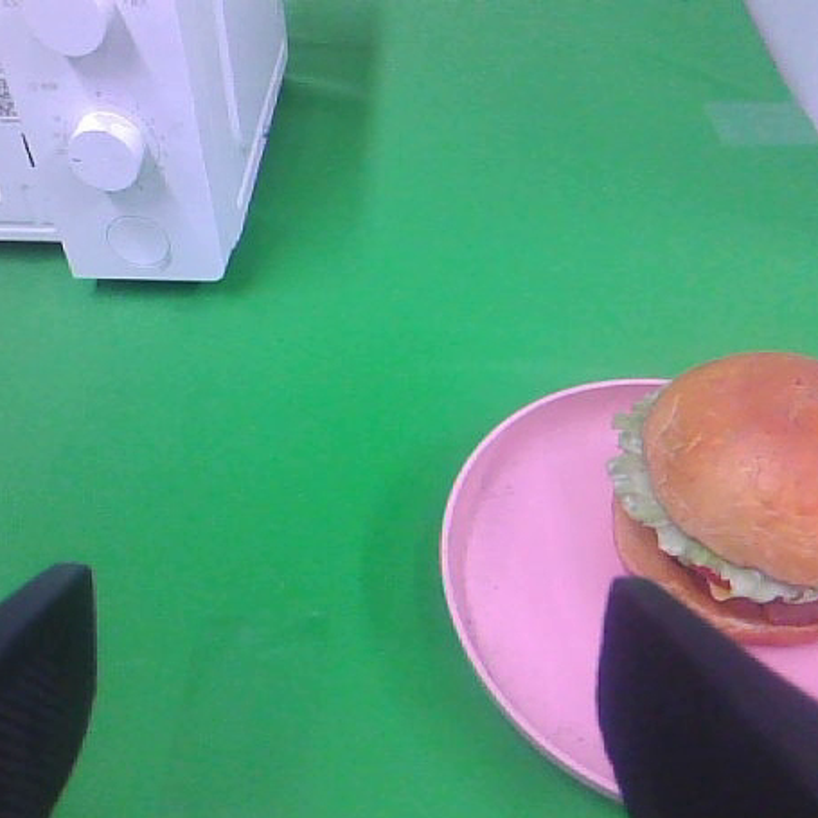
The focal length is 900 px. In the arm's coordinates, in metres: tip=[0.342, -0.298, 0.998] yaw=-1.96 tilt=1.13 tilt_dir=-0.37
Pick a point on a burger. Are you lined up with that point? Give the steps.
Burger: pixel (768, 493)
Going straight down, the gripper lands: below the image
Gap right in the image ≈ 0.149 m
Gap up in the image ≈ 0.142 m
Image right, in the arm's axes = (cos(yaw), sin(yaw)) = (cos(-1.96), sin(-1.96)) = (-0.379, -0.925)
Image up, in the arm's axes = (-sin(yaw), cos(yaw)) = (0.925, -0.379)
Move = gap right × image right + gap up × image up = 0.149 × (-0.379, -0.925) + 0.142 × (0.925, -0.379) = (0.075, -0.192) m
Target = tip + move = (0.342, -0.298) + (0.075, -0.192) = (0.417, -0.490) m
Distance to move = √(0.075² + (-0.192)²) = 0.206 m
Lined up (within 0.02 m)? 0.206 ≥ 0.02, so no
